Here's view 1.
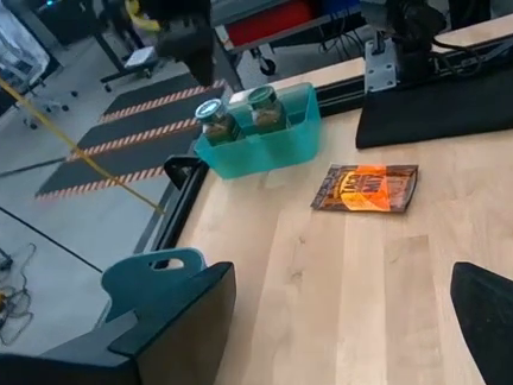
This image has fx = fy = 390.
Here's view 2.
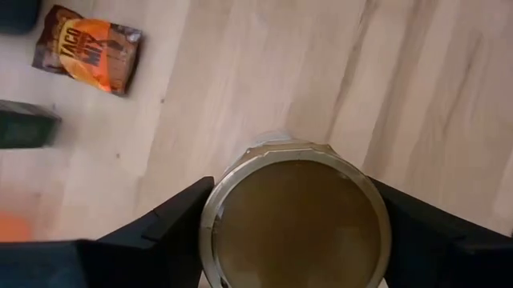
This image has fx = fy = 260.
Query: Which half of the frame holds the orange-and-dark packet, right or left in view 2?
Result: left
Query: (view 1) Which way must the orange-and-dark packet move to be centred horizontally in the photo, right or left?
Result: left
